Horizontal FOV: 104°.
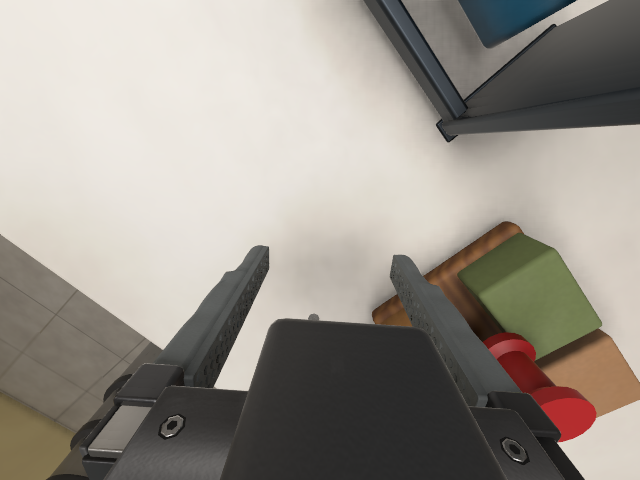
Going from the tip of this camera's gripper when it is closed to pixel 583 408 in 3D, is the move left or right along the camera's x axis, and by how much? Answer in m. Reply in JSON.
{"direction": "right", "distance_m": 0.160}

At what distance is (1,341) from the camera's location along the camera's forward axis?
4.348 feet

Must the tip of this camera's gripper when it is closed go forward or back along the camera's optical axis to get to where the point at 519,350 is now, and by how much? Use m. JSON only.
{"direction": "forward", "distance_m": 0.034}

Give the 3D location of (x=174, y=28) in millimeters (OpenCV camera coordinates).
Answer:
(-109, -159, 189)

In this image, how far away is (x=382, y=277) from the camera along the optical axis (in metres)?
0.260

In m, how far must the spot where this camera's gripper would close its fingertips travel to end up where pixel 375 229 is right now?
0.091

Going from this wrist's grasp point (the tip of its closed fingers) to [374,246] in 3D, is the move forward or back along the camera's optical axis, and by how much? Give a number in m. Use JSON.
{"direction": "forward", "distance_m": 0.080}

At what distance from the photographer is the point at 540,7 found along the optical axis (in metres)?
0.124

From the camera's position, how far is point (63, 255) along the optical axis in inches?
10.25

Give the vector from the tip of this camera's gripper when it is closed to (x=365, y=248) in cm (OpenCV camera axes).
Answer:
(3.8, -0.6, 8.1)

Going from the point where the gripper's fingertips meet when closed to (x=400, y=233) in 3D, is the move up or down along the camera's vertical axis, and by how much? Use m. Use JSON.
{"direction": "up", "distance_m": 0.021}

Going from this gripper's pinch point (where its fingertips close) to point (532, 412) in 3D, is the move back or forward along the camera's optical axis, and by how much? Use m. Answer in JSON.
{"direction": "back", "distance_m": 0.102}

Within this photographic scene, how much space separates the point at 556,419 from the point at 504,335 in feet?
0.192

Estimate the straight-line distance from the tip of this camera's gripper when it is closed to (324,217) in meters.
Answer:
0.079

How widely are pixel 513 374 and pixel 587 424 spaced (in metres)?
0.043

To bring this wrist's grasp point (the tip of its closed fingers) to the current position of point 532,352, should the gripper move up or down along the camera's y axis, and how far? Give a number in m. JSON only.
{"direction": "down", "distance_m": 0.078}

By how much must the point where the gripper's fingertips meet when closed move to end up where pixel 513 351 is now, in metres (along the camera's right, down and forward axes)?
(0.148, 0.075, 0.034)

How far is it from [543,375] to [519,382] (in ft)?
0.057

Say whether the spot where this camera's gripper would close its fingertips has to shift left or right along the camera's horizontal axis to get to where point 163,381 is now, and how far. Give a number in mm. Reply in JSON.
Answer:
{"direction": "left", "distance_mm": 48}

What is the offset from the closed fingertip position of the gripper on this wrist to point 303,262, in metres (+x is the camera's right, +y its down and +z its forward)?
(-0.024, 0.009, 0.088)
